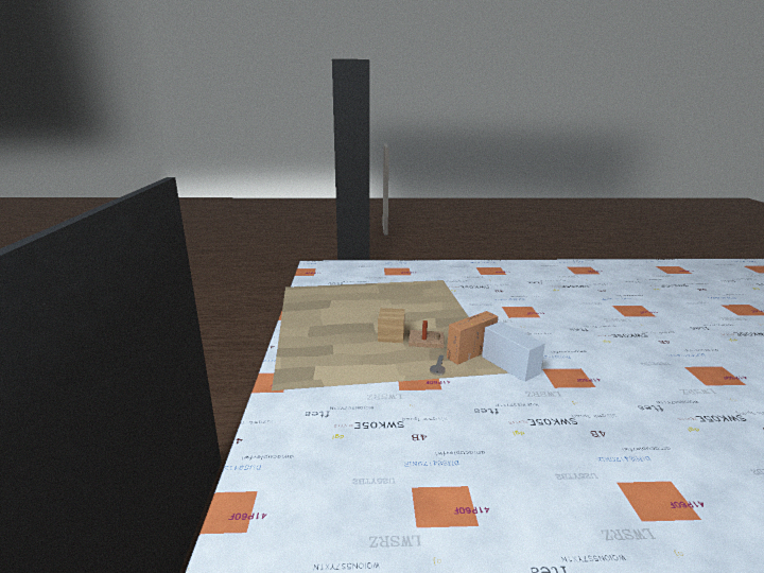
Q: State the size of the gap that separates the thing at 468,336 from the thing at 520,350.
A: about 6 millimeters
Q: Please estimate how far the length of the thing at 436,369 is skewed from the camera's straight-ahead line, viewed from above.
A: about 15 deg
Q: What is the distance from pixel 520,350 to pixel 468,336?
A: about 85 millimeters
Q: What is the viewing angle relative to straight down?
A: about 67 deg
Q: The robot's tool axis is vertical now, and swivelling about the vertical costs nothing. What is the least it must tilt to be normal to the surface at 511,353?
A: about 90 deg
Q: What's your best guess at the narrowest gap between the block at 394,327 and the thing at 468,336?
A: about 86 millimeters
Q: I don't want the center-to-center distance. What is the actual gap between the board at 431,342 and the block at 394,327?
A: about 10 millimeters
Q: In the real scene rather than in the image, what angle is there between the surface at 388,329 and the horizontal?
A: about 90 deg
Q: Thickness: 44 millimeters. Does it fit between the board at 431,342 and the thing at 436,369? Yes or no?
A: no
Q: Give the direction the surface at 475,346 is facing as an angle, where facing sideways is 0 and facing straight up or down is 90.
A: about 0 deg
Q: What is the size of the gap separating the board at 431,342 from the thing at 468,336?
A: about 26 millimeters
